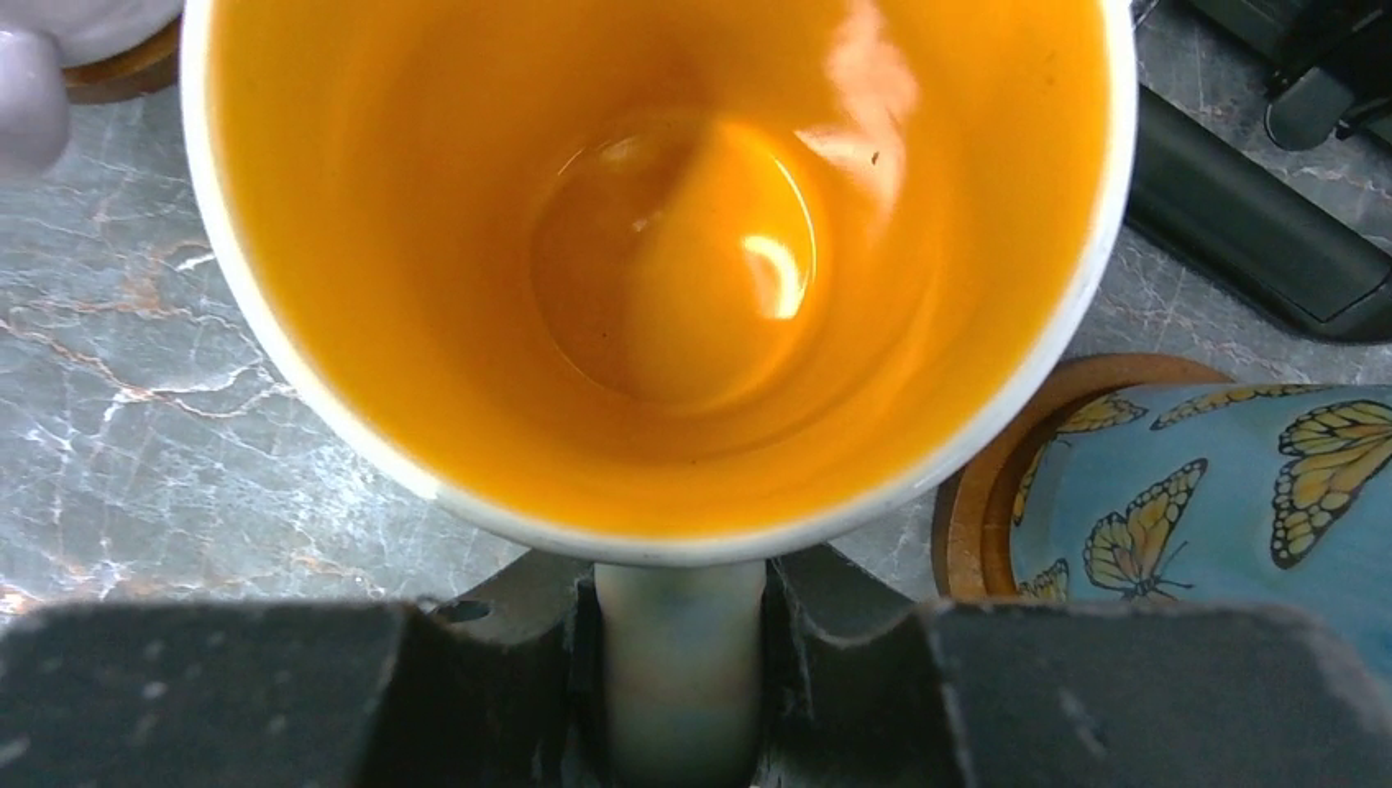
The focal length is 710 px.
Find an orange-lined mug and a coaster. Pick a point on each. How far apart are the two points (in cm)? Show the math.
Orange-lined mug: pixel (663, 253), depth ≈ 17.1 cm
Coaster: pixel (974, 575), depth ≈ 19.8 cm
Offset across the image ≈ 12.1 cm
Depth offset = 19.8 − 17.1 = 2.7 cm
Straight-line distance = √(offset across the image² + depth offset²) = √(12.1² + 2.7²) = 12.4 cm
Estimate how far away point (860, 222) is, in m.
0.132
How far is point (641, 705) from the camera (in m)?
0.090
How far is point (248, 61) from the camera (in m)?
0.068
